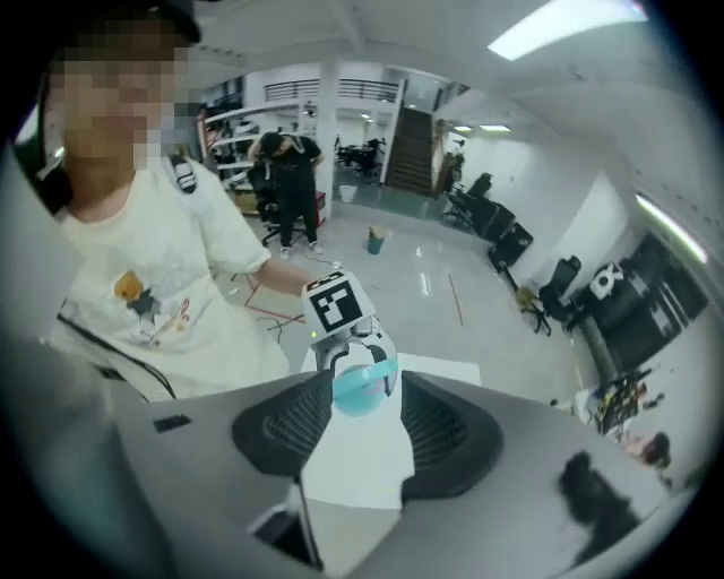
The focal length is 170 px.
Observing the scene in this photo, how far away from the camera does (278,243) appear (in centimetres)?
227.9

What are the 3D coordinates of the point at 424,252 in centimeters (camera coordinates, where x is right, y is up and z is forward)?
(98.6, 64.6, 277.2)

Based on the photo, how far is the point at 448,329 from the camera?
1831mm

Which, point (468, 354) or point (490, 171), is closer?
point (468, 354)

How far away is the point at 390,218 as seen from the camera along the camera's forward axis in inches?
125.42

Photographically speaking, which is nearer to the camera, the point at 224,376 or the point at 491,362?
the point at 224,376

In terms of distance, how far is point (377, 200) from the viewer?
345.5 cm

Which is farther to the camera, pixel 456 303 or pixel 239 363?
pixel 456 303

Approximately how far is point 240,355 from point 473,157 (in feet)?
18.397

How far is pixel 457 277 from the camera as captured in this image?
2.496 meters

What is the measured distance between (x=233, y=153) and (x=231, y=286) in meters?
2.408

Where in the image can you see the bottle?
(363, 385)

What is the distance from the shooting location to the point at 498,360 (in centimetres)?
164.0

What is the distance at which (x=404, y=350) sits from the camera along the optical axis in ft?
5.224

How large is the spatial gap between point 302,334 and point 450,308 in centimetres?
177.1

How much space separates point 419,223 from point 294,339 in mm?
2995

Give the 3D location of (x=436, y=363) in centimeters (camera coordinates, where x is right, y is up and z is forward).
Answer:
(32.1, -33.7, 72.2)

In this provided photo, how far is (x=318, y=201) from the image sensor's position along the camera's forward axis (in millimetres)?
2526
